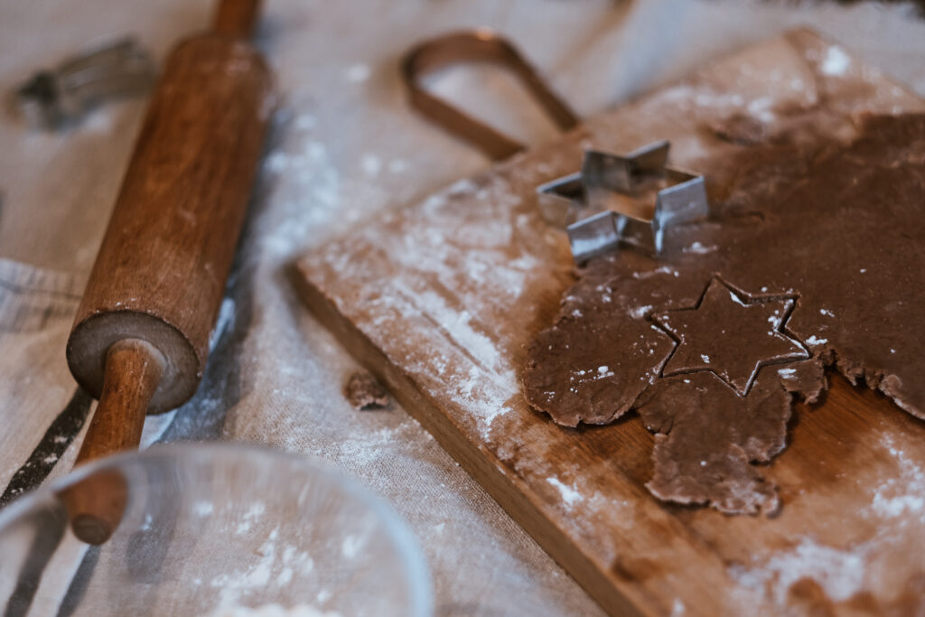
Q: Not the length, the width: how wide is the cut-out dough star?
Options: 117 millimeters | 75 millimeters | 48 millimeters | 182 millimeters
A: 48 millimeters
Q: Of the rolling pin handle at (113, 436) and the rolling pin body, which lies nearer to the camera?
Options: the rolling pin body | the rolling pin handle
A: the rolling pin handle
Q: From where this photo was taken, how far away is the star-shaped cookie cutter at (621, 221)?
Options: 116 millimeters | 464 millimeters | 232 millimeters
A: 464 millimeters
